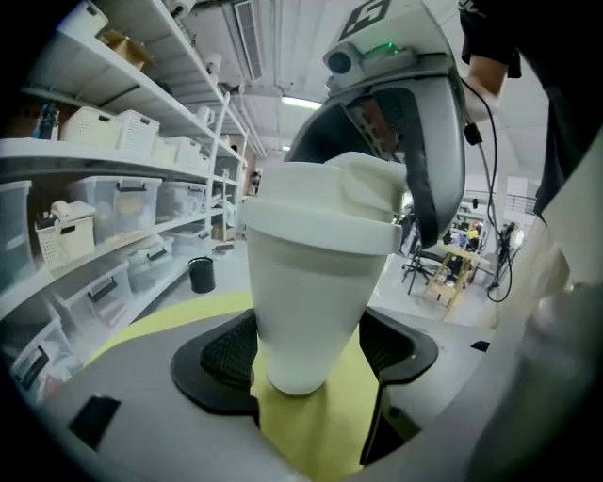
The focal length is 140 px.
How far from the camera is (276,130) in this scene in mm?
3378

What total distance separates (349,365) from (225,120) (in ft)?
8.236

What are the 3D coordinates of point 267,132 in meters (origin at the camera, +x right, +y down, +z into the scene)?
(-1.125, -3.150, 3.433)

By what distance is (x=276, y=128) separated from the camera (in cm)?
326.8

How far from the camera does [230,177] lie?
2122 millimetres

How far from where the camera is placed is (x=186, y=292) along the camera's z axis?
3.291ft

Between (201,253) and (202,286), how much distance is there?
1.574ft

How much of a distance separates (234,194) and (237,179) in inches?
10.55

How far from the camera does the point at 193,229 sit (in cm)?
134.7

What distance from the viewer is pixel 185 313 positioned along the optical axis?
0.172 m

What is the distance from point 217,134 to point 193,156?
49.1 centimetres

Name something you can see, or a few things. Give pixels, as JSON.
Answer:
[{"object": "white tapered bottle", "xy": [303, 302]}, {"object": "white lid", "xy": [325, 216]}]

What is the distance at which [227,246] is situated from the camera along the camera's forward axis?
184.1cm

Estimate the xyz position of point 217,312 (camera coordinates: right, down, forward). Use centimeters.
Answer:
(-15.0, 12.0, 20.2)

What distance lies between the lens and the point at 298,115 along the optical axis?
256.4cm
